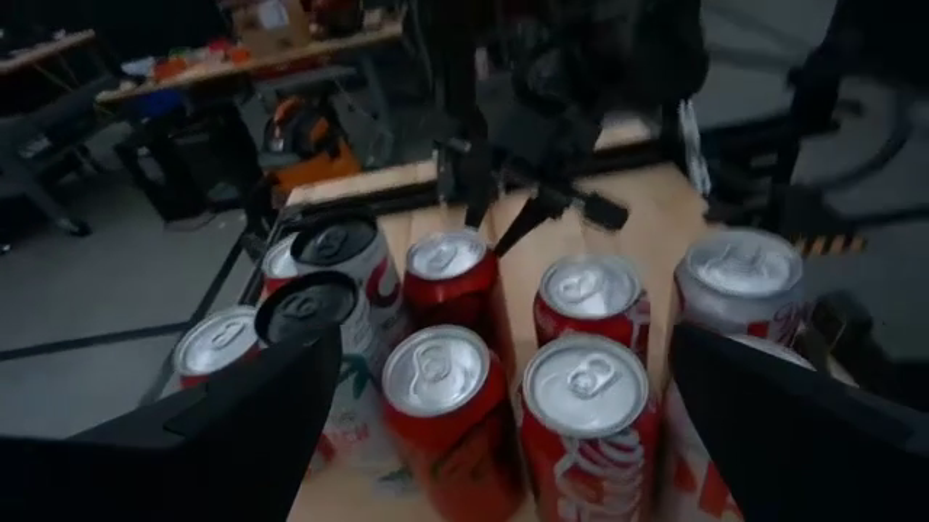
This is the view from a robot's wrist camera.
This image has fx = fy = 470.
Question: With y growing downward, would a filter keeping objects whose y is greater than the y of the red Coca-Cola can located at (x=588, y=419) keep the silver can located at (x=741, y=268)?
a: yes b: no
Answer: b

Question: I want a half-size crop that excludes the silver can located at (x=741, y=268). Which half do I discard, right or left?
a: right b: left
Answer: a

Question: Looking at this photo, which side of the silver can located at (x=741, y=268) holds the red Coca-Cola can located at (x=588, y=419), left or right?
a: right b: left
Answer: b

